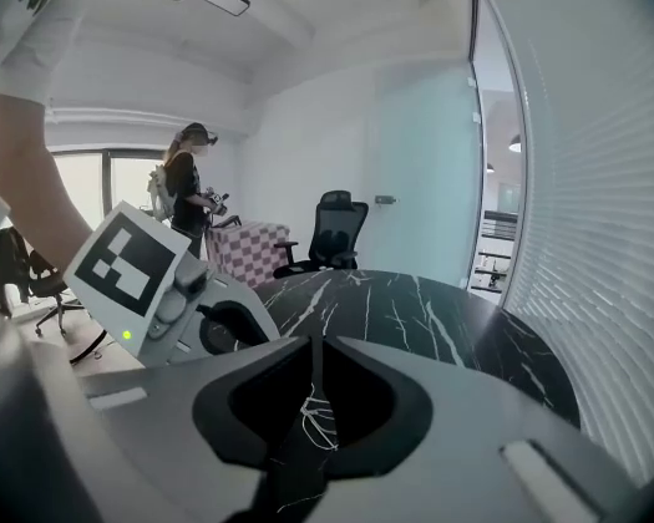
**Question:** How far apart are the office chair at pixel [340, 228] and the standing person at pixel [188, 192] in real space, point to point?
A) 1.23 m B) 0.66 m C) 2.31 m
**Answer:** A

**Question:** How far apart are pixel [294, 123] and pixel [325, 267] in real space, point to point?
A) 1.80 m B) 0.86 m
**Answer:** A

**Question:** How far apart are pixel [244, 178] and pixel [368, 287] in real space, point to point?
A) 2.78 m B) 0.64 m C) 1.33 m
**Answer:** A

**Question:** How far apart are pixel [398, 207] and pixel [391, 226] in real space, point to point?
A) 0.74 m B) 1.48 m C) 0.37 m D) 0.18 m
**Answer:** D

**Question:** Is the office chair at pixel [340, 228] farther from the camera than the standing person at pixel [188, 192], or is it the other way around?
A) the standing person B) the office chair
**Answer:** B

